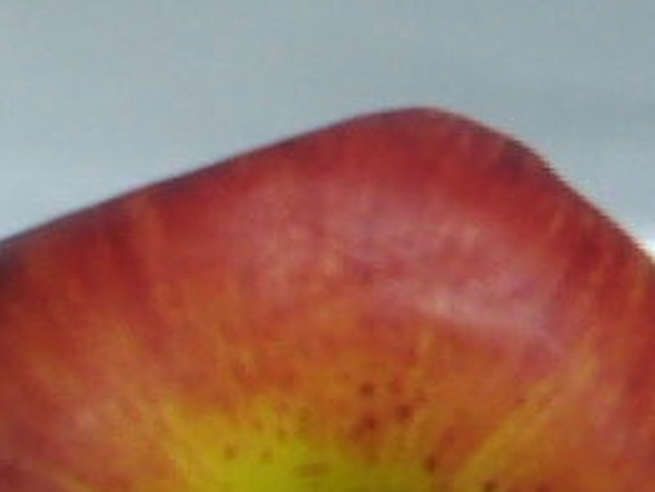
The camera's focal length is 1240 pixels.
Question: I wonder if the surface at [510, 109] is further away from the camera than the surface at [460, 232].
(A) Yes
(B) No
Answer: A

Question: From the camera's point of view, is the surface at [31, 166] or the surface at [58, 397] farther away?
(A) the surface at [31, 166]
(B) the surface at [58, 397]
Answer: A

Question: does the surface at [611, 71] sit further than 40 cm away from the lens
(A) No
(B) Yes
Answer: A

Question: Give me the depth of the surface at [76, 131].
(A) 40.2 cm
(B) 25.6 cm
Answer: B

